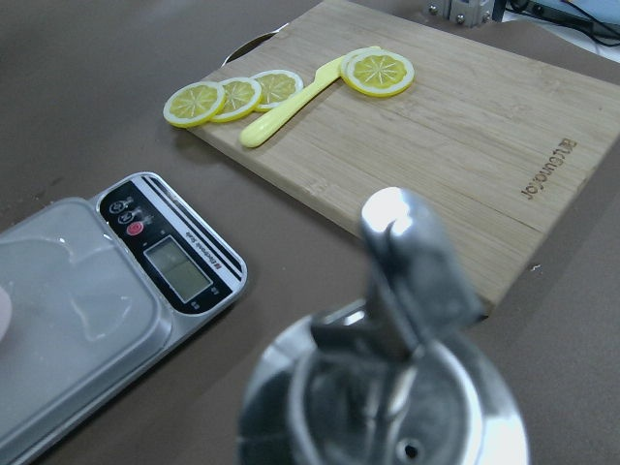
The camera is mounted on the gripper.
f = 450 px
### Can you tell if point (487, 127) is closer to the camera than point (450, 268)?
Nope.

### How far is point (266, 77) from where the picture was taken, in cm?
41.1cm.

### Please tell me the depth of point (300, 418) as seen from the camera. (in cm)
18.2cm.

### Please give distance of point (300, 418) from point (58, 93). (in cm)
45.4cm.

